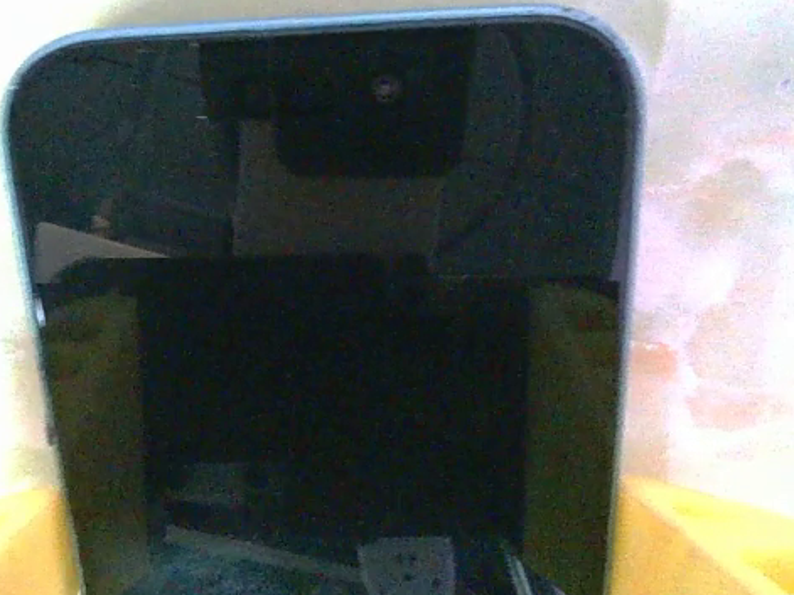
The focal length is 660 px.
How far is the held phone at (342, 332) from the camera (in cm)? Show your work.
Actual size ≈ 7.1 cm
Endpoints: (39, 332), (624, 332)
Apparent size = 624 - 39 = 585 px
Depth = focal length · actual size / apparent size = 660 · 7.1 / 585 = 8.0 cm
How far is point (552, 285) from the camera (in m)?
0.077
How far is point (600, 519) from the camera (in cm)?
8.5
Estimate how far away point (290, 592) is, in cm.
8.8
